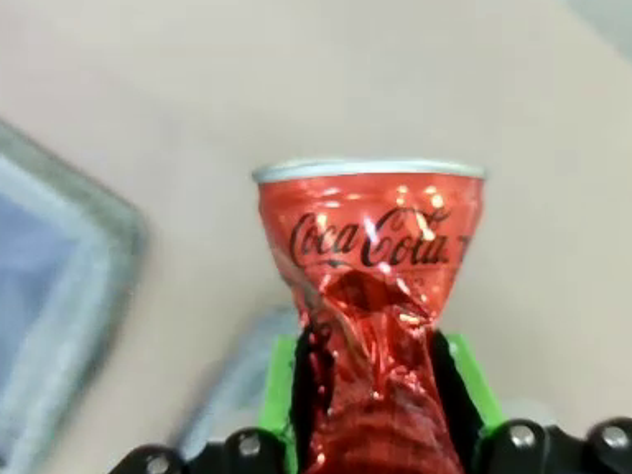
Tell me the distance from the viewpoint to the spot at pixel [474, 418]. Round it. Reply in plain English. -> Maybe 11 centimetres.
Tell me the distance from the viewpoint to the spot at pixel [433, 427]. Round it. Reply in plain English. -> Maybe 12 centimetres.
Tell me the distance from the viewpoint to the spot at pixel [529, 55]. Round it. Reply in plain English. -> Maybe 37 centimetres.
